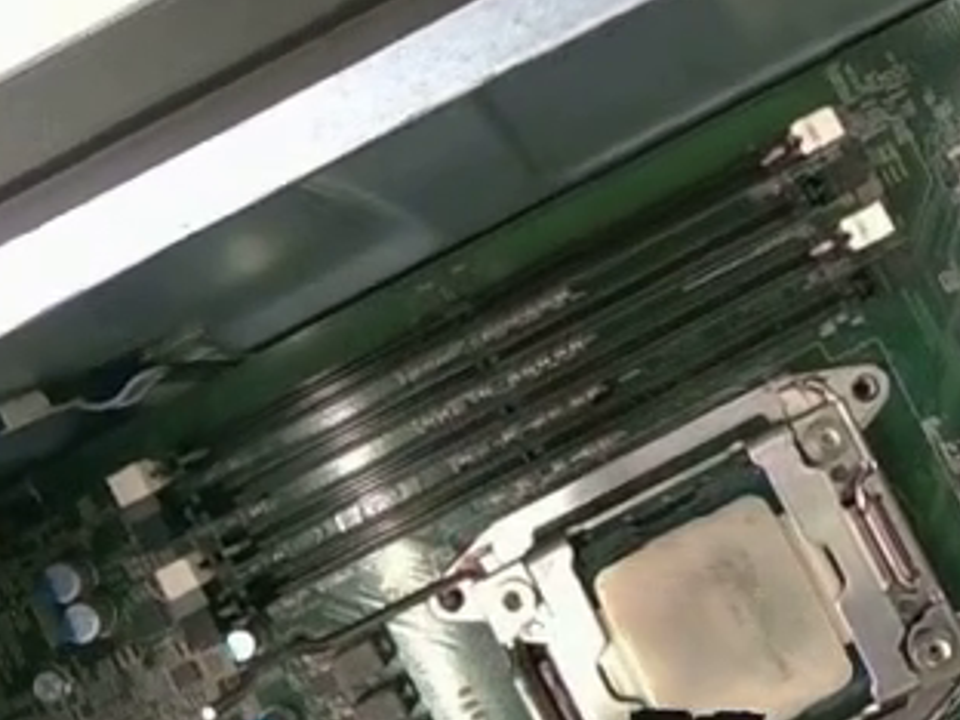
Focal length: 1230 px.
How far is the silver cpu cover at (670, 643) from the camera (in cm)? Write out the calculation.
True span ~ 8.3 cm
Opposite edges: (533, 713), (906, 524)
Apparent span = sqrt((906 - 533)**2 + (713 - 524)**2) = 418 px
Distance from the camera = focal length * true span / apparent span = 1230 * 8.3 / 418 = 24.4 cm
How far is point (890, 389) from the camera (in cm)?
24.7
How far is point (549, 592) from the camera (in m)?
0.240
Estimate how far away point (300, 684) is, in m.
0.248
